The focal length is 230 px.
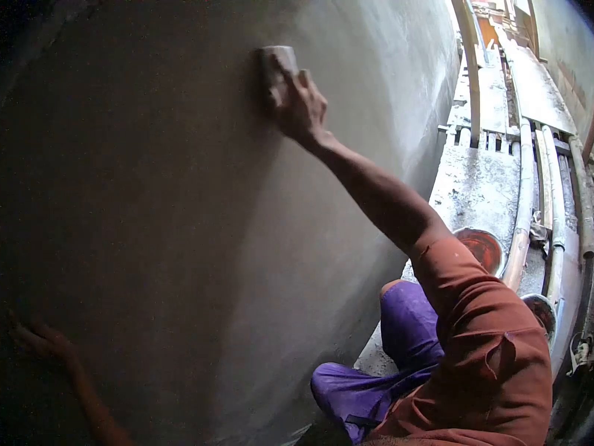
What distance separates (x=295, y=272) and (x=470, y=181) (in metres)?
0.920

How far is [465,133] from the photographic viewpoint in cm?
98.7

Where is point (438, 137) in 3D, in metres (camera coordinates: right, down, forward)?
(0.964, -0.595, 1.267)

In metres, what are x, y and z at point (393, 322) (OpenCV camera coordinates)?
(0.265, 0.270, 0.543)

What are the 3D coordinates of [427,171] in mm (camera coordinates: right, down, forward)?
(807, -327, 1233)

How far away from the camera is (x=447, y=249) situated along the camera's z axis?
241mm

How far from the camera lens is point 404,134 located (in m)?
0.819

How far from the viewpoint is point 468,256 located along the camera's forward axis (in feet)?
0.742

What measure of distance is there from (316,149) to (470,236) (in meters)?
0.646

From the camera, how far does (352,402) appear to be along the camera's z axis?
0.469 metres

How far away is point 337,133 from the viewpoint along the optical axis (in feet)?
2.170

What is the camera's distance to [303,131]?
37.1cm

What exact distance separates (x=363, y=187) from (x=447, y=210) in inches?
28.88

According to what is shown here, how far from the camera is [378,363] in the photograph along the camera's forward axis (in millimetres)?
708

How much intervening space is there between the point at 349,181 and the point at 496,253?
25.12 inches

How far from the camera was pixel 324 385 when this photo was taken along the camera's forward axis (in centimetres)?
55.9

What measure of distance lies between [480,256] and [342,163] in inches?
27.65
